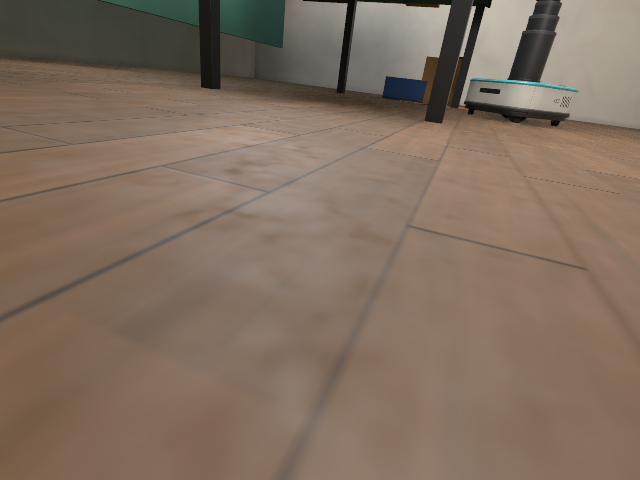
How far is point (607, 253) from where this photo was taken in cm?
25.8

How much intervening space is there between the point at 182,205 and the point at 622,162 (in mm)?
963

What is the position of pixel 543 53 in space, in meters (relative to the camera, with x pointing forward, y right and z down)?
(1.808, 1.174, -0.980)

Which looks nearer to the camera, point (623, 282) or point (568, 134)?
point (623, 282)

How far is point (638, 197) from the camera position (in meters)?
0.45

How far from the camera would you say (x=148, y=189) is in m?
0.27

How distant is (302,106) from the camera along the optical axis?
1.20m

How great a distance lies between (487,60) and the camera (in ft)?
12.47

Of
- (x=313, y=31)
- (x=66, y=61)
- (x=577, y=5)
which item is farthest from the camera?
(x=313, y=31)

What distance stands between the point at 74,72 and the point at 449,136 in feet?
5.10

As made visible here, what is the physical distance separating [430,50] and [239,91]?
3.28 m

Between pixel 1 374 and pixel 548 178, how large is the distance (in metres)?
0.60

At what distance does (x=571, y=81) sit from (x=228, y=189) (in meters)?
4.57

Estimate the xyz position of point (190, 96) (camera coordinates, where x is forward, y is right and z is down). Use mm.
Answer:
(1053, -396, -439)

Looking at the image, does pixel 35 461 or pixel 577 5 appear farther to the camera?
pixel 577 5

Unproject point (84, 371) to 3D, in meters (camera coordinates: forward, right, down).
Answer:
(0.111, -0.076, 0.042)

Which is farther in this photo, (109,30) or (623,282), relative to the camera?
(109,30)

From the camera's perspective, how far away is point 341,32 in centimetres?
425.5

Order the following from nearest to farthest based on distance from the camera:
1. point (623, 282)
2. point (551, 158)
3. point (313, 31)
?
point (623, 282)
point (551, 158)
point (313, 31)

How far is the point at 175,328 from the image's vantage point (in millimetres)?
134

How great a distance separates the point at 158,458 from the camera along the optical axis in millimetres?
89

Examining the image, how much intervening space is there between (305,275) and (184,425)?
0.309ft

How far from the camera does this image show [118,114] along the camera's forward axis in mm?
586
